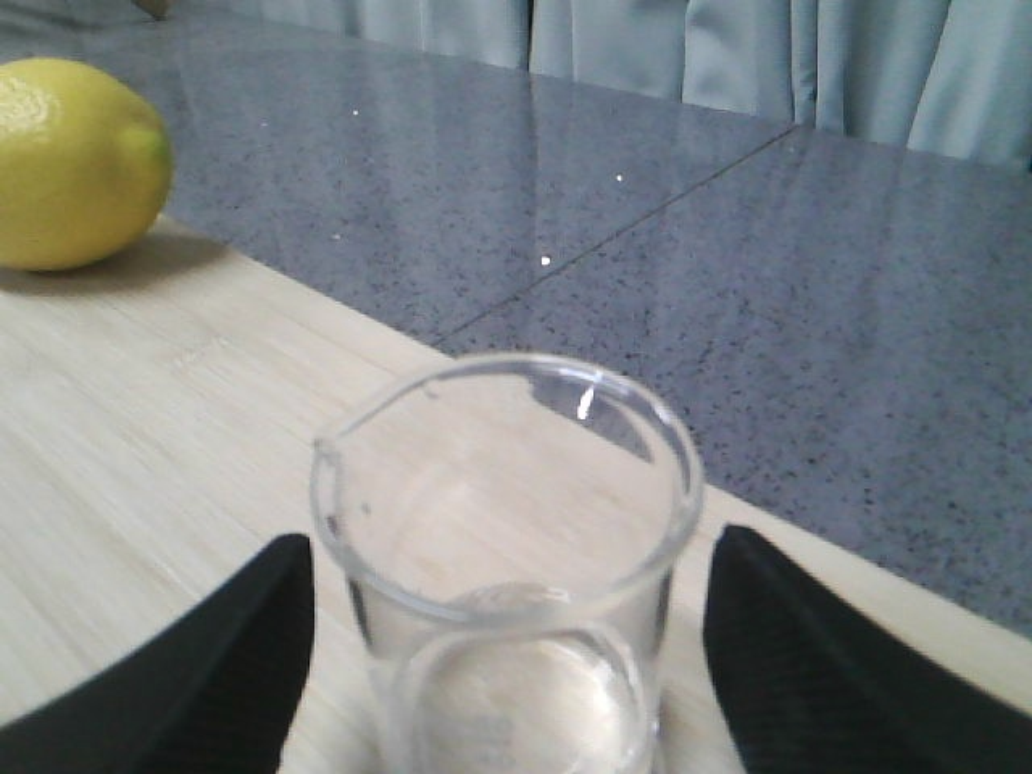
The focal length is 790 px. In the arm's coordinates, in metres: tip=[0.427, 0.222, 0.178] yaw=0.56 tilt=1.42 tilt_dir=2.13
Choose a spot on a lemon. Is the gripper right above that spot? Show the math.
Lemon: at (84, 144)
Where the gripper would land: (527, 654)
Error right in the image ≈ -0.125 m
Error up in the image ≈ 0.148 m
Image right, in the arm's axes = (cos(yaw), sin(yaw)) = (cos(0.56), sin(0.56)) = (0.847, 0.531)
Image up, in the arm's axes = (-sin(yaw), cos(yaw)) = (-0.531, 0.847)
Move = error right × image right + error up × image up = -0.125 × (0.847, 0.531) + 0.148 × (-0.531, 0.847) = (-0.184, 0.059) m
Target = tip + move = (0.427, 0.222) + (-0.184, 0.059) = (0.243, 0.281) m
Length of the move = √((-0.184)² + 0.059²) = 0.193 m
Lined up (within 0.02 m)? 0.193 ≥ 0.02, so no
